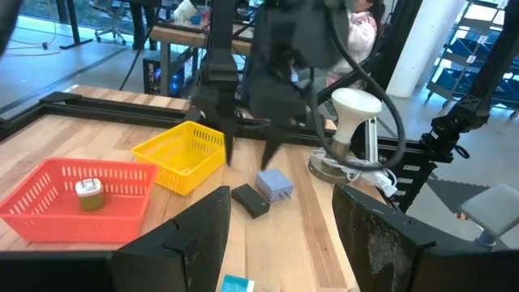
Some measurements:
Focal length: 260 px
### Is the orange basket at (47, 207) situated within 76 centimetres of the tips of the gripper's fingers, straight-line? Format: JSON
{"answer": true}

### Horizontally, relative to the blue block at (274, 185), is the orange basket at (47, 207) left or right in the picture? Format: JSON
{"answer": "left"}

